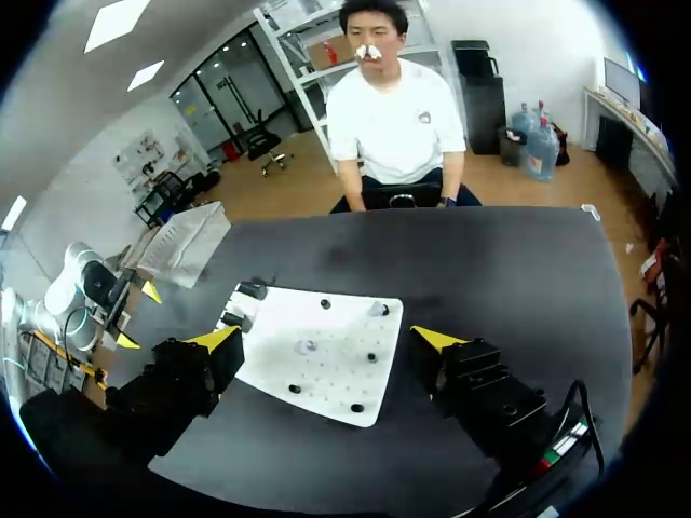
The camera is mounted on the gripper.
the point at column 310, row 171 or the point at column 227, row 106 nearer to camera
The point at column 310, row 171.

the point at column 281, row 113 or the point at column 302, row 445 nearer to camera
The point at column 302, row 445.

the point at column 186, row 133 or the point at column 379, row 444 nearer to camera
The point at column 379, row 444.

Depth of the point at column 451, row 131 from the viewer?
The camera is 0.64 m from the point at column 451, row 131.

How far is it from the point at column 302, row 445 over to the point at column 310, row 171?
~2.47 m

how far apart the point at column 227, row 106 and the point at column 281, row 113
I get 1.10 m.

